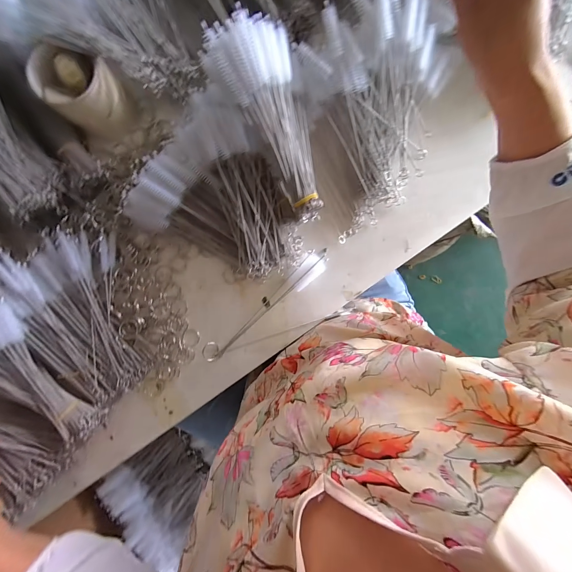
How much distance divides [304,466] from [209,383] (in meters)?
0.221

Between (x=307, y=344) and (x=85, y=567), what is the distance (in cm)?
34.2

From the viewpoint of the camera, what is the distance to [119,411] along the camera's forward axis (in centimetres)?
37.6

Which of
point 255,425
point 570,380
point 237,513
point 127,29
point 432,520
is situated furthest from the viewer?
point 127,29

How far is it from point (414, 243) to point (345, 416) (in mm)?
275

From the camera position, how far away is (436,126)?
14.64 inches

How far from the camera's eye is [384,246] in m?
0.385

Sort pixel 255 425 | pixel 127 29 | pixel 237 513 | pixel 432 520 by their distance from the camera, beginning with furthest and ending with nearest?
pixel 127 29
pixel 255 425
pixel 237 513
pixel 432 520

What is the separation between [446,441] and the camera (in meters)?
0.162

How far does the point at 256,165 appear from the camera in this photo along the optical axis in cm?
32.6

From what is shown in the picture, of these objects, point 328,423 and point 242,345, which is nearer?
point 328,423

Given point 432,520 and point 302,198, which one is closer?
point 432,520

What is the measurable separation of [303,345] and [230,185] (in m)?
0.220

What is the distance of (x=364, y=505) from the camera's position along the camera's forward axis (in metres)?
0.152

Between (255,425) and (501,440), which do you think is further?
(255,425)

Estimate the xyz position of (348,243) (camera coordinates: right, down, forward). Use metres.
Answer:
(0.089, -0.062, 0.382)

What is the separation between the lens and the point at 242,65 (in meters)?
0.258

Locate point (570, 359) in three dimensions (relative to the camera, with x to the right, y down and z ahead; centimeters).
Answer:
(18.4, 4.7, 17.7)

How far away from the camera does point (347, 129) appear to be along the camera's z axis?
0.338 m

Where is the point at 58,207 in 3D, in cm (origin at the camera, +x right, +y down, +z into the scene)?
(-29.0, -10.1, 33.1)

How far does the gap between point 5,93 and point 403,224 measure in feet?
1.697

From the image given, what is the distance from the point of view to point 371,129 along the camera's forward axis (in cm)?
34.9

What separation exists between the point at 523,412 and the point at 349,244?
270mm
